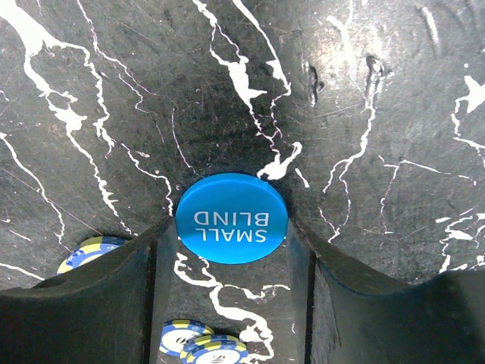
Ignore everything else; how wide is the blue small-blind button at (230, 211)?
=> around 4.8 cm
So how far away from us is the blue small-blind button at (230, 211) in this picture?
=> around 14.0 cm
